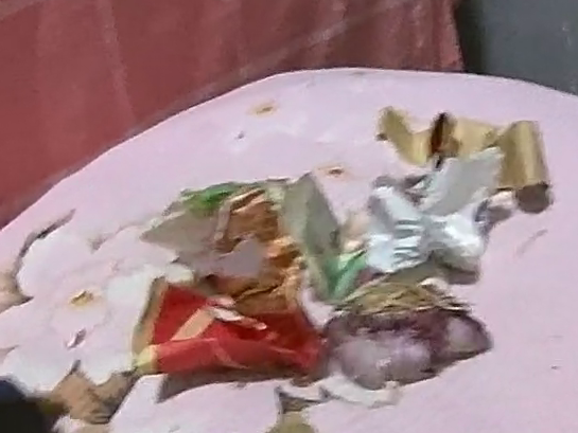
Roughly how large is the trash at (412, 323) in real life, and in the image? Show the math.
Real size ≈ 3.6 cm
Endpoints: (333, 360), (458, 303)
Size in the image = sqrt((458 - 333)^2 + (360 - 303)^2) = 137 px
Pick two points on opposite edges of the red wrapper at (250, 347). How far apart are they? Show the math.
Real size ≈ 4.8 cm
Endpoints: (139, 323), (319, 362)
Size in the image = sqrt((319 - 139)^2 + (362 - 323)^2) = 184 px
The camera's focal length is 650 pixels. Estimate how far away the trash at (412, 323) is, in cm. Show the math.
Depth = focal length * real size / size in the image = 650 * 3.6 / 137 = 17.1 cm
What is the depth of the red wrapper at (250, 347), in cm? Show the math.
Depth = focal length * real size / size in the image = 650 * 4.8 / 184 = 17.0 cm
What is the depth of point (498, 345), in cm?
17.4
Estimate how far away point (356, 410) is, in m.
0.156
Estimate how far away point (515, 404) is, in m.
0.154
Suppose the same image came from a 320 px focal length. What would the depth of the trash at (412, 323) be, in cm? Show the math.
Depth = focal length * real size / size in the image = 320 * 3.6 / 137 = 8.4 cm
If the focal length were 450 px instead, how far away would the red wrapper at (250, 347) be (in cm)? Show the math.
Depth = focal length * real size / size in the image = 450 * 4.8 / 184 = 11.7 cm
